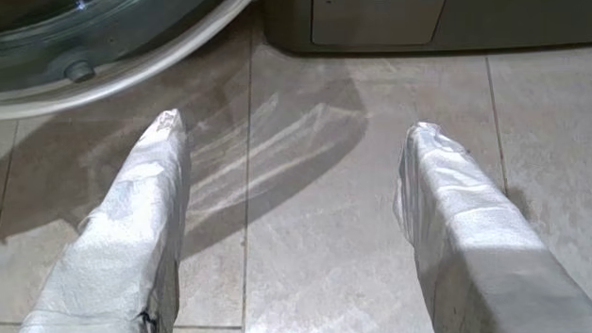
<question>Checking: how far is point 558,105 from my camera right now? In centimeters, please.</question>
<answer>Roughly 85.3 centimeters.</answer>
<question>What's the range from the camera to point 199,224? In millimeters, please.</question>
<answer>781 millimeters.</answer>
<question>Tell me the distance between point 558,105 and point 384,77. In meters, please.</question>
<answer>Roughly 0.230 meters.</answer>
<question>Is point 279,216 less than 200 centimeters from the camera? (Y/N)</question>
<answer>Y</answer>
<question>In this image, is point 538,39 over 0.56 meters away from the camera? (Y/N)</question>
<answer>Y</answer>
